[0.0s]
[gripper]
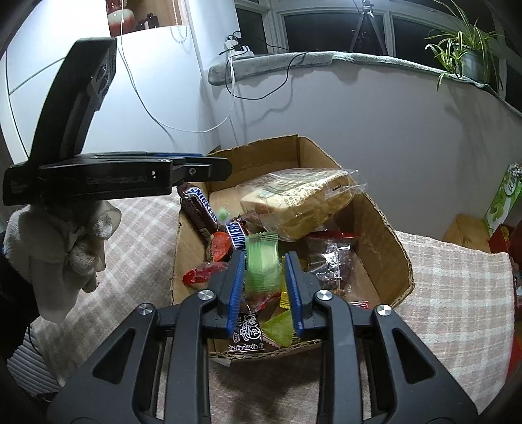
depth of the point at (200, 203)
about 20.4 centimetres
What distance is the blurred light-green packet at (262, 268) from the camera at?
about 11.5 centimetres
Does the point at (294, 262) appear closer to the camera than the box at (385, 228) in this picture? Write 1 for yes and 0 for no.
1
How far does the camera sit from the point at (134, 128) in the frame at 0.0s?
about 45.1 centimetres
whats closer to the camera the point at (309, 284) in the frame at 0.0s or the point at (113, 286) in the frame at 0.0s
the point at (309, 284) in the frame at 0.0s
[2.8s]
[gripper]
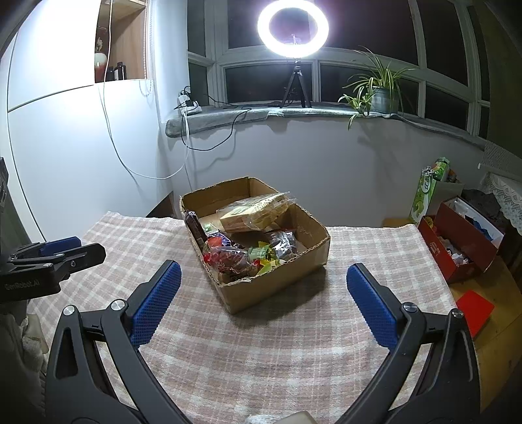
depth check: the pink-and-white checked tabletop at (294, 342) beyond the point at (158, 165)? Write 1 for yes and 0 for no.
0
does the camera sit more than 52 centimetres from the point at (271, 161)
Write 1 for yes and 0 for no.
1
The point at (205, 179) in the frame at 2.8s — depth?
about 83.2 centimetres
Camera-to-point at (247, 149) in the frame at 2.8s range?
about 74.0 centimetres
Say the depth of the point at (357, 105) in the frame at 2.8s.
about 53.5 centimetres
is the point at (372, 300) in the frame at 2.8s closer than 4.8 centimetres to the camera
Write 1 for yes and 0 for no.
0
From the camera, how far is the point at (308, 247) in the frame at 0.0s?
about 18.5 centimetres
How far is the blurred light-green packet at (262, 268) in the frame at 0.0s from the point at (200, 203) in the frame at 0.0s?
about 11.7 centimetres
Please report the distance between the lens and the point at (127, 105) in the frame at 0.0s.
about 40.7 centimetres
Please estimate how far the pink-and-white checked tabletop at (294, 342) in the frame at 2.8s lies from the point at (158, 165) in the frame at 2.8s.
about 81.2 centimetres
